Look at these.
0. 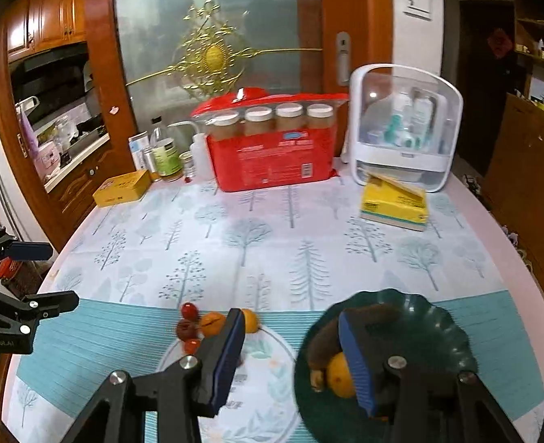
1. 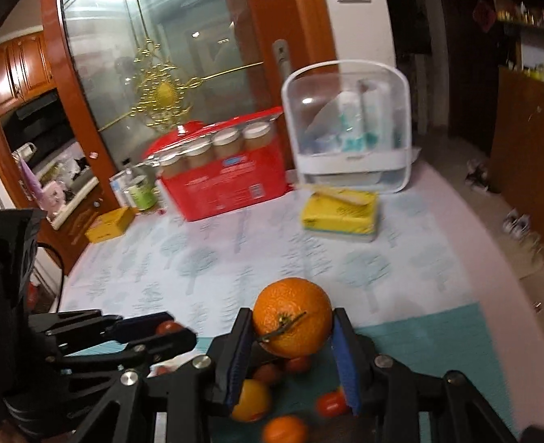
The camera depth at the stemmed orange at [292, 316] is 103 mm.
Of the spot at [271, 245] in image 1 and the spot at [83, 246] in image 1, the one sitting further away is the spot at [83, 246] in image 1.
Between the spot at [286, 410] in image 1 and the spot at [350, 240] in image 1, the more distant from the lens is the spot at [350, 240] in image 1.
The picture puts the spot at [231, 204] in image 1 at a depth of 605 mm.
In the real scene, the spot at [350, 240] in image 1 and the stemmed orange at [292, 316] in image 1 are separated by 362 mm, point to point.
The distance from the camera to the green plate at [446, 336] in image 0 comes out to 246 mm.
